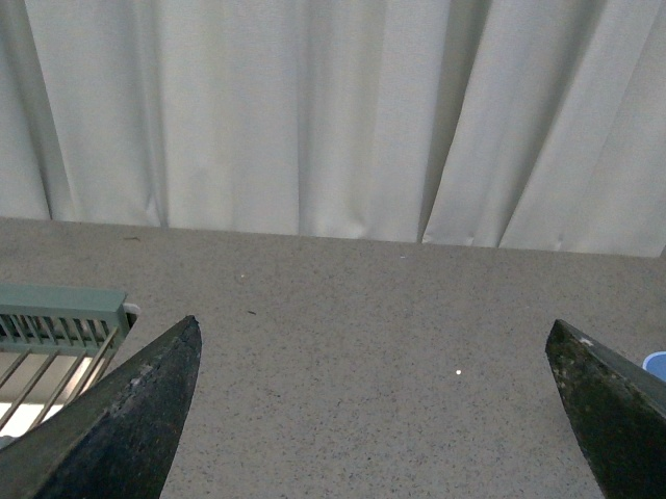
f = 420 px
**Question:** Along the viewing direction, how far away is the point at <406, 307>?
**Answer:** 53.7 centimetres

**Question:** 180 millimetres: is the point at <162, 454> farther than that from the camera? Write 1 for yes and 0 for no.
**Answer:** 0

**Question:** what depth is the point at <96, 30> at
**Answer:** 50.3 centimetres

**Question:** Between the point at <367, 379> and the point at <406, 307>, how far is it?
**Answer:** 13.3 centimetres

